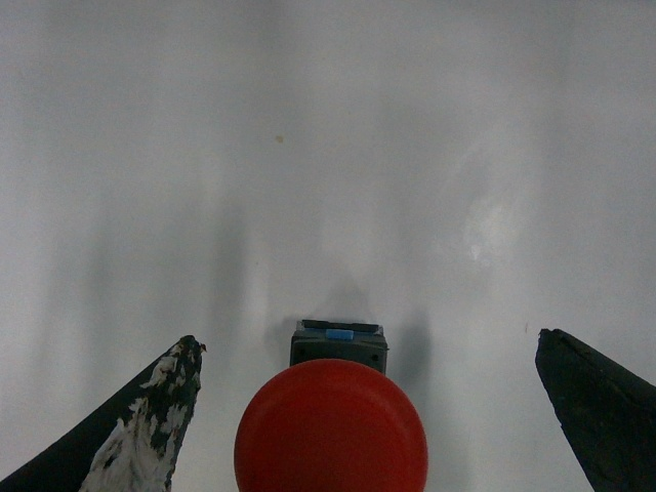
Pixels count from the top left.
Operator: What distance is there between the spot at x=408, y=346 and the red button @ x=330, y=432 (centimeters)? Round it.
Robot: 7 cm
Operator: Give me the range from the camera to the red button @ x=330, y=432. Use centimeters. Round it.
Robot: 8 cm
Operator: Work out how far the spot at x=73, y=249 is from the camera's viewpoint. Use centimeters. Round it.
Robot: 15 cm
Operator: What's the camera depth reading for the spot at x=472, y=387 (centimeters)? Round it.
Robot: 15 cm
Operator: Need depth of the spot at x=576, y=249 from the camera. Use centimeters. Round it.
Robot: 15 cm
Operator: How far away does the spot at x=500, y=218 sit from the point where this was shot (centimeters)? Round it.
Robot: 15 cm
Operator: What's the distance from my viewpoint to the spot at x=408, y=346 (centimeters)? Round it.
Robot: 15 cm
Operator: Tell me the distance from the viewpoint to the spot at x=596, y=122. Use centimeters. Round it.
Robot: 15 cm
